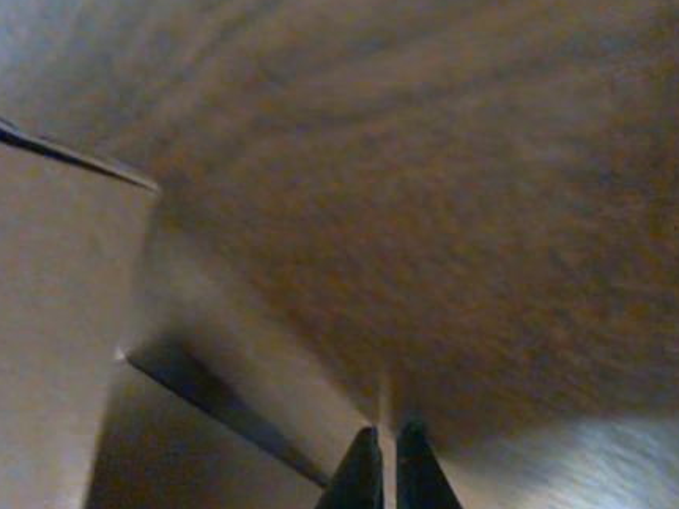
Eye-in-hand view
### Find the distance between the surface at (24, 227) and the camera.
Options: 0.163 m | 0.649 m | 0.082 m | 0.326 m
0.082 m

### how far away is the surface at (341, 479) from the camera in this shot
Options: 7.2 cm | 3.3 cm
7.2 cm

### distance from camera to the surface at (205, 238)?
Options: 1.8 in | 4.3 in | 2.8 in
4.3 in

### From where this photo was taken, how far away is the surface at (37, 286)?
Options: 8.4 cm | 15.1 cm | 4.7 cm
8.4 cm

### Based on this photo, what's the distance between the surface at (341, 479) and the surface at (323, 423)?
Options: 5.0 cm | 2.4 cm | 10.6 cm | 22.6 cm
5.0 cm

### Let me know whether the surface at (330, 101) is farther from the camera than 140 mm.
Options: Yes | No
No

